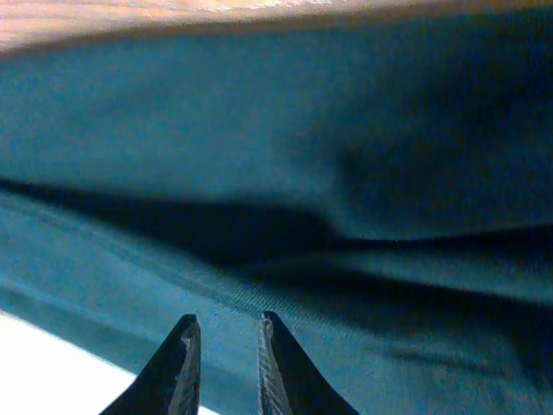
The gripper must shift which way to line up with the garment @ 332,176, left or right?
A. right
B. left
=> A.
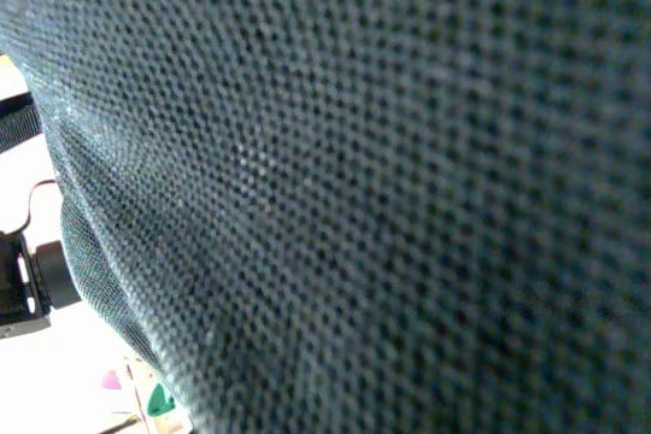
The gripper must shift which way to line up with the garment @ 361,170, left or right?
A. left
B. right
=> B.
